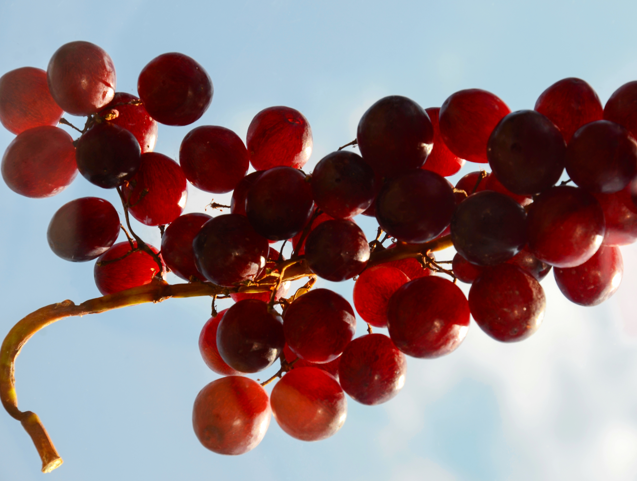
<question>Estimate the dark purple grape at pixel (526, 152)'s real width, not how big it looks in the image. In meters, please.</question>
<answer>0.02 m</answer>
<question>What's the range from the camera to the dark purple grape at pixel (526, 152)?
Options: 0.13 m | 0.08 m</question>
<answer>0.13 m</answer>
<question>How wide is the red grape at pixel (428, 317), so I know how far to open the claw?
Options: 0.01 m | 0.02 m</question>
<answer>0.02 m</answer>
